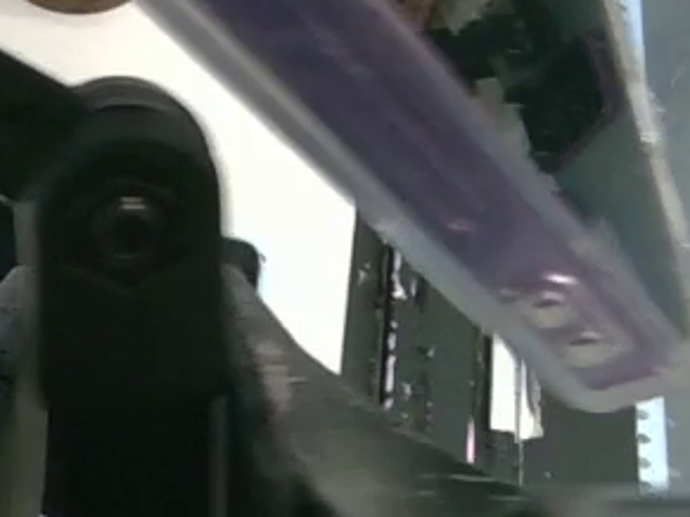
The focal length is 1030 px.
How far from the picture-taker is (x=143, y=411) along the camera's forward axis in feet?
0.326

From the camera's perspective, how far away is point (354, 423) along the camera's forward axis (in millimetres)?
93

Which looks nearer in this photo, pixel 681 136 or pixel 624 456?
pixel 624 456

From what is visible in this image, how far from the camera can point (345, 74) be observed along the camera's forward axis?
2.49 inches

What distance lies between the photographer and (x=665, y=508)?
1.52 inches

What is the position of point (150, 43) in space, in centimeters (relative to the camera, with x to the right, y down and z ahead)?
(-10.2, -11.3, 52.6)

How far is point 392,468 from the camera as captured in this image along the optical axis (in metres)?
0.083

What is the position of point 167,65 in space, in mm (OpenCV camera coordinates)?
(-93, -101, 522)

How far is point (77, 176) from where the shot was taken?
0.286 feet

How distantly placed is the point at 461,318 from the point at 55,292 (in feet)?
1.387

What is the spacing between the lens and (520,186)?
7.2 centimetres

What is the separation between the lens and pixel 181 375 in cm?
9.9

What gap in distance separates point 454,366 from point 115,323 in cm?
41.1

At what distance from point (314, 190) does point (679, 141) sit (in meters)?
0.196

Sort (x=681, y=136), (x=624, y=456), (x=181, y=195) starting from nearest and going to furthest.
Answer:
(x=181, y=195)
(x=624, y=456)
(x=681, y=136)

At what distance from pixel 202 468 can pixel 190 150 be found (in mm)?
34

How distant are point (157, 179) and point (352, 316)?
0.410 m

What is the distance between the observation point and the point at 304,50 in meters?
0.062

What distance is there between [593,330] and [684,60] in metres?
0.547

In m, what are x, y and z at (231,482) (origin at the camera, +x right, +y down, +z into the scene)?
(-0.012, 0.023, 0.106)

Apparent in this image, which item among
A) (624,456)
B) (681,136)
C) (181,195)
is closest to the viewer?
(181,195)

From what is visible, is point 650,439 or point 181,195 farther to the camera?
point 650,439
